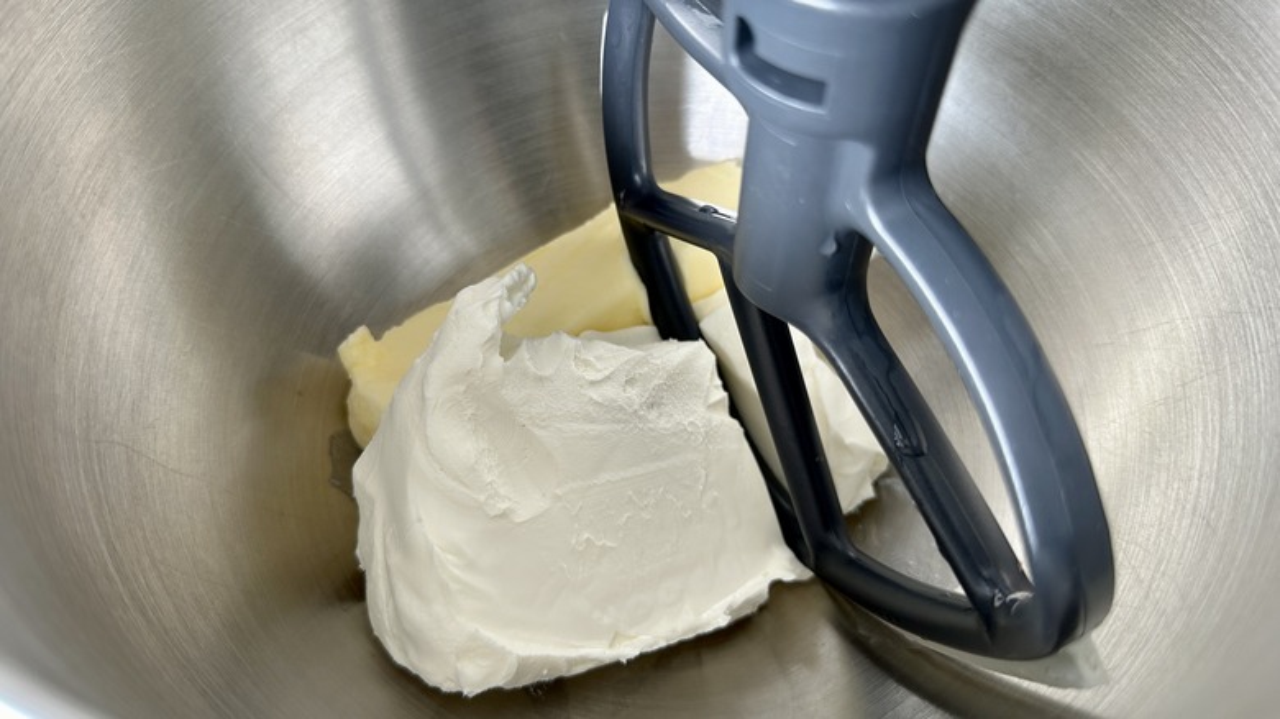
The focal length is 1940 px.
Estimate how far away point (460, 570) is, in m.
0.38
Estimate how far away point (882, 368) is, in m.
0.34
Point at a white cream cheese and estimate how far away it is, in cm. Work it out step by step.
Location: (555, 503)
Edges: (361, 509), (765, 496)
Apparent span = sqrt((765 - 361)^2 + (509 - 496)^2) = 404 px
Physical span ≈ 8.0 cm
Distance = focal length * physical span / apparent span = 1940 * 8.0 / 404 = 38.4 cm
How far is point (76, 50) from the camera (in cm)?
38.0
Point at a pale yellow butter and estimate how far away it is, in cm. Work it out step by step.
Location: (558, 297)
Edges: (352, 386), (736, 206)
Apparent span = sqrt((736 - 352)^2 + (386 - 206)^2) = 424 px
Physical span ≈ 9.3 cm
Distance = focal length * physical span / apparent span = 1940 * 9.3 / 424 = 42.6 cm
